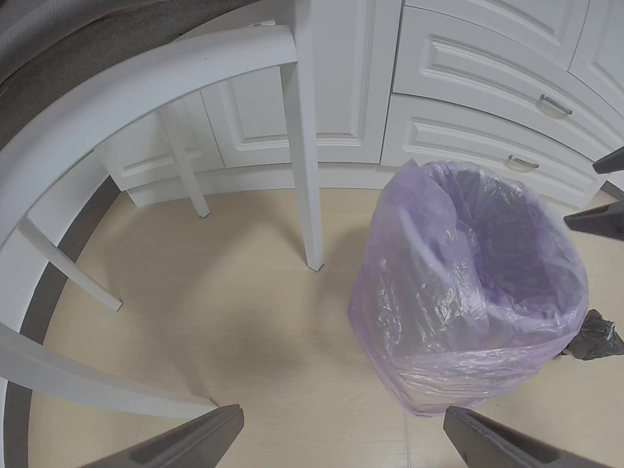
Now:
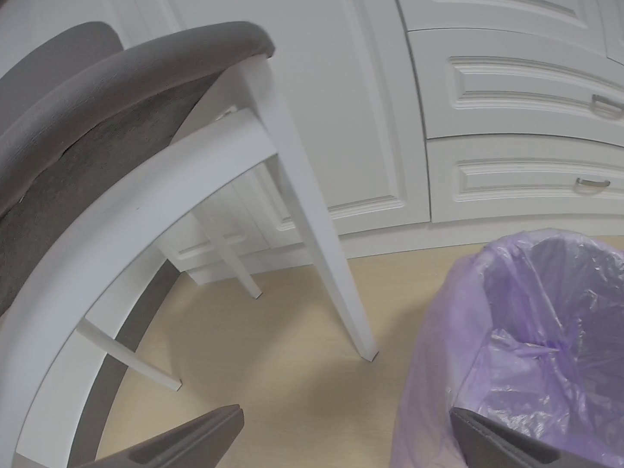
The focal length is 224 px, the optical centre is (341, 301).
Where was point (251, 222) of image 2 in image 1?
[211, 139]
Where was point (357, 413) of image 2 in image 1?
[305, 313]
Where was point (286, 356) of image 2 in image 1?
[235, 267]
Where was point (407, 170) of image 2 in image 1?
[369, 114]
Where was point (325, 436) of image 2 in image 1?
[276, 334]
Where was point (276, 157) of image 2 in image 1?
[294, 64]
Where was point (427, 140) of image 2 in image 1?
[392, 93]
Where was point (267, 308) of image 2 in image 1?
[215, 226]
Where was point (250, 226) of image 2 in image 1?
[209, 143]
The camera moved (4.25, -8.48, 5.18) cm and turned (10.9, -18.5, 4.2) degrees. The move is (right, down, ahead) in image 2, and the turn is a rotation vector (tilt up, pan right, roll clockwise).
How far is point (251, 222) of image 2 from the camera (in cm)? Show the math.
In image 1: (211, 139)
Lens distortion: too large to triangulate
Depth ≈ 50.4 cm
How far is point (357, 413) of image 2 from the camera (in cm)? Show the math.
In image 1: (305, 313)
Lens distortion: too large to triangulate
Depth ≈ 34.0 cm
